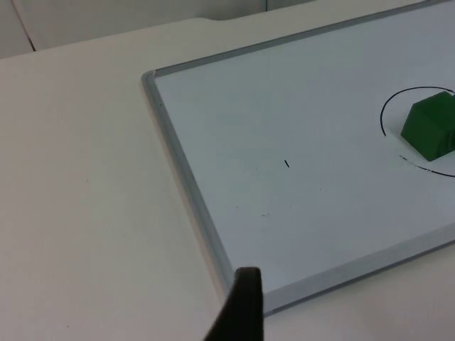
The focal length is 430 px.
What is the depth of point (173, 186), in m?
0.494
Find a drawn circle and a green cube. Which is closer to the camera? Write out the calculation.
Drawn circle: pixel (395, 95), depth ≈ 57.6 cm
Green cube: pixel (429, 129), depth ≈ 48.1 cm
Comparison: 48.1 < 57.6
Closer: green cube
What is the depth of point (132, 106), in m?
0.589
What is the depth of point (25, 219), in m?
0.471
